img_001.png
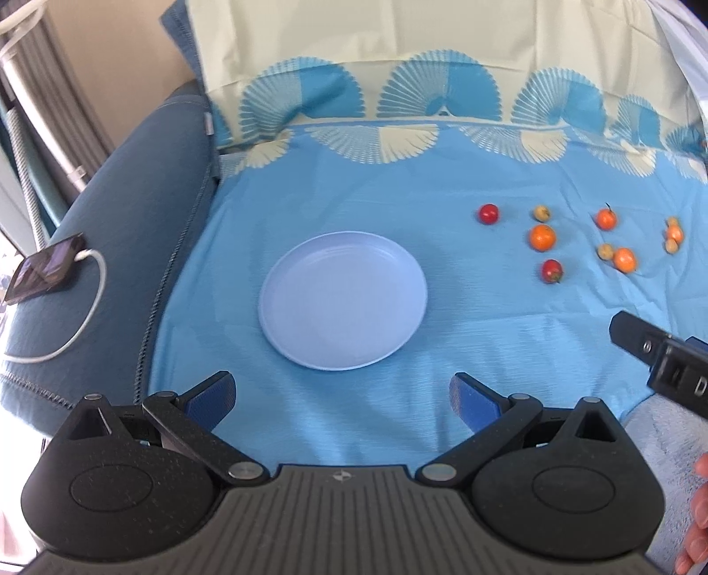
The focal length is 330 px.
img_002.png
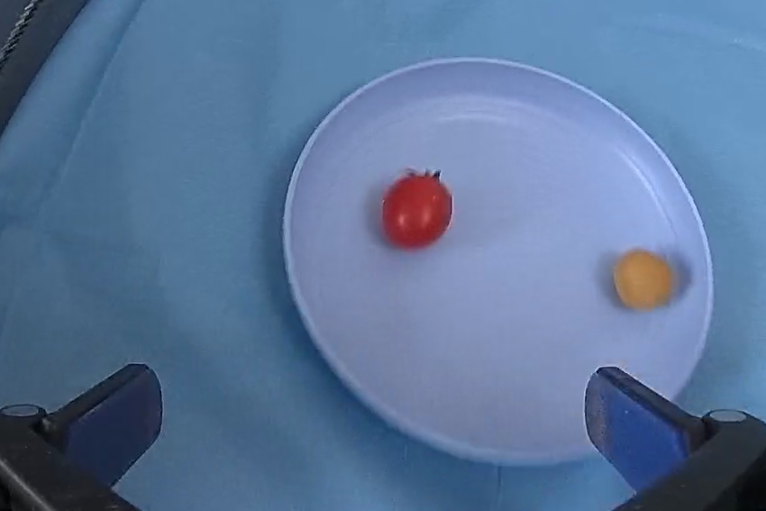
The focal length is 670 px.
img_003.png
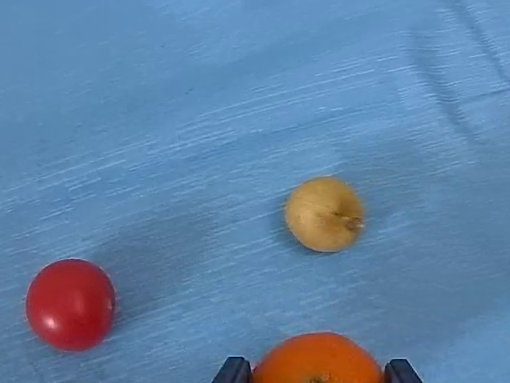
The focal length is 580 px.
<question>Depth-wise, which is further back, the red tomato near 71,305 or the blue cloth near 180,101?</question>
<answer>The blue cloth.</answer>
